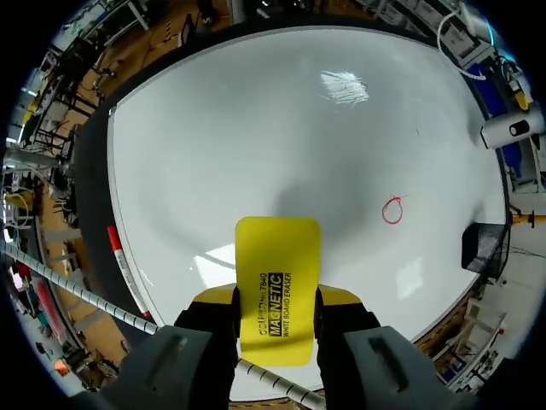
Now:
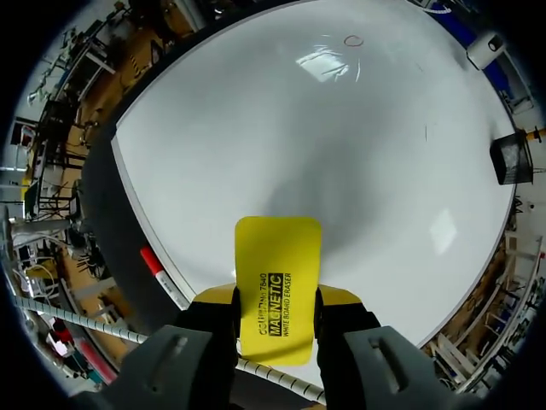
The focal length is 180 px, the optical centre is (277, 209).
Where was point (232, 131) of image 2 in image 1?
[200, 152]
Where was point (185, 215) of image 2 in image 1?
[146, 212]
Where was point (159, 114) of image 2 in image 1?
[151, 109]
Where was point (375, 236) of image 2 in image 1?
hidden
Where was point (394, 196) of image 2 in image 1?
[326, 255]
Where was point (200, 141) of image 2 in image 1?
[173, 152]
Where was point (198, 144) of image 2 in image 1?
[171, 154]
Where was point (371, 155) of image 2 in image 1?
[316, 212]
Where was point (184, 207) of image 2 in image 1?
[147, 204]
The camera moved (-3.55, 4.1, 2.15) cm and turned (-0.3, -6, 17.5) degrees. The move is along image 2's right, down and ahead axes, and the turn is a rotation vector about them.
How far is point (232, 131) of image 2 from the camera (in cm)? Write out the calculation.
Same point in image 1: (200, 152)
Lens distortion: too large to triangulate
Depth: about 16.7 cm
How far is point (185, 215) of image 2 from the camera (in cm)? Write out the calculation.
Same point in image 1: (146, 212)
Lens distortion: too large to triangulate
Depth: about 17.2 cm
